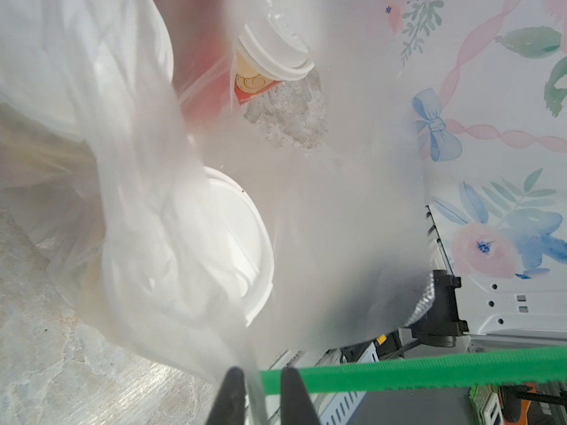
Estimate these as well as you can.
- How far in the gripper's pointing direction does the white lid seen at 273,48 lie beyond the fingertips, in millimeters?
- 190 millimeters
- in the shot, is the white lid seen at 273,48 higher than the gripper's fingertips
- Yes
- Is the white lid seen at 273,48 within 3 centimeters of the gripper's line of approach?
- No
